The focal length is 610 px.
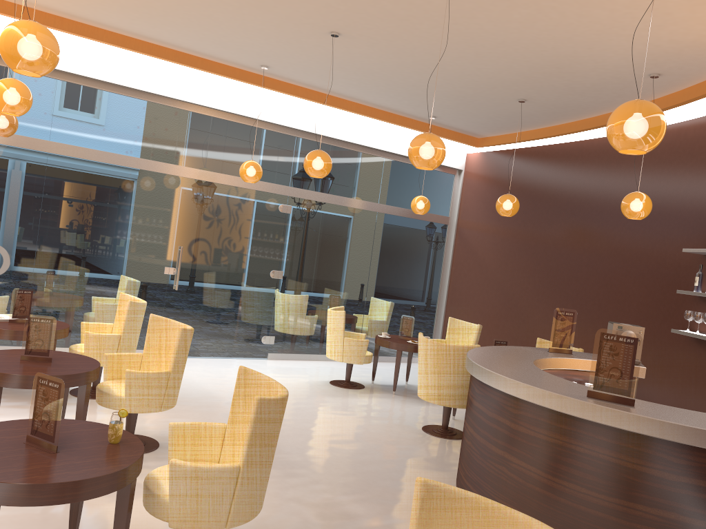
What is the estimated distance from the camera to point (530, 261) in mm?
9371

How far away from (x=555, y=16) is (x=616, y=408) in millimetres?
3481

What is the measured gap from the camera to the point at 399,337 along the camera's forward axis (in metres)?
8.49

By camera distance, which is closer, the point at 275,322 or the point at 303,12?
the point at 303,12

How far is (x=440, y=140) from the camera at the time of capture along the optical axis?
475 centimetres

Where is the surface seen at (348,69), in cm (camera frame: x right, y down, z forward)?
(-5, -240, 750)

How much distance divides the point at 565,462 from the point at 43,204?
262 inches

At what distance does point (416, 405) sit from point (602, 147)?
4335mm

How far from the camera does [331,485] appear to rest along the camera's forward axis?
4.62 meters

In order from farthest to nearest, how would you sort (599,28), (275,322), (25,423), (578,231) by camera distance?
(275,322), (578,231), (599,28), (25,423)

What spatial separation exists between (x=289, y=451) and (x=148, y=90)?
517cm

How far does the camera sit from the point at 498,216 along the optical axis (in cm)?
1006

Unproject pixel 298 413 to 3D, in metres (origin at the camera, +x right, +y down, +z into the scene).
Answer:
(-0.57, 1.59, 6.50)

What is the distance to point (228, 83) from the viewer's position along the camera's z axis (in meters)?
8.49

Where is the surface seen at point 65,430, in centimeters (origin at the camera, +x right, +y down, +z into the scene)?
(-145, 84, 309)

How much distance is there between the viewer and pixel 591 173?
27.9ft

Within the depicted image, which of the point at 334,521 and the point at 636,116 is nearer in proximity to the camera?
the point at 636,116

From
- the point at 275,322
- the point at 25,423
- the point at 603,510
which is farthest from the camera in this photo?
the point at 275,322

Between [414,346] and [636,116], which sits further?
[414,346]

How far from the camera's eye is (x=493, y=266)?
10.1m

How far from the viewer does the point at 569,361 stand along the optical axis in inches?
211

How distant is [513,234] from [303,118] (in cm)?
377

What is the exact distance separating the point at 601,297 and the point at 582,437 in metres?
5.01
